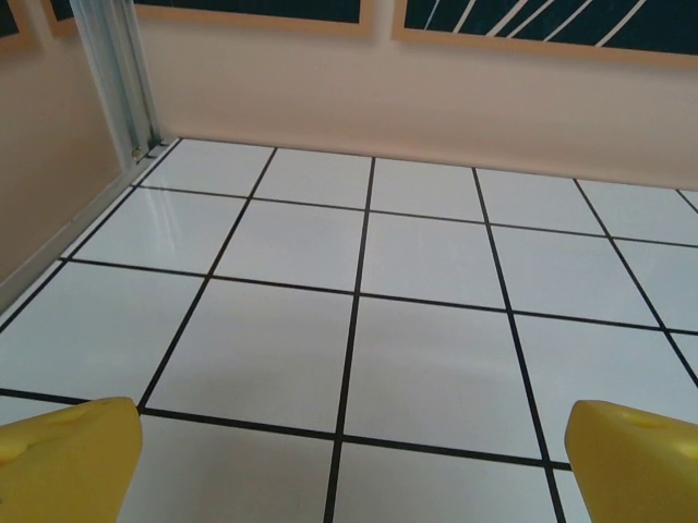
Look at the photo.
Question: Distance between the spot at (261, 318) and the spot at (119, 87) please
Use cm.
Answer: 32.3 cm

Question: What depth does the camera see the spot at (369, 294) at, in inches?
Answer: 11.2 in

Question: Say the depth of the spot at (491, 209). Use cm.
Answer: 37.2 cm

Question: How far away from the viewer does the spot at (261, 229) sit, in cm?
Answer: 33.2 cm

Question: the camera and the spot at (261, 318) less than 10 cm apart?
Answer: no

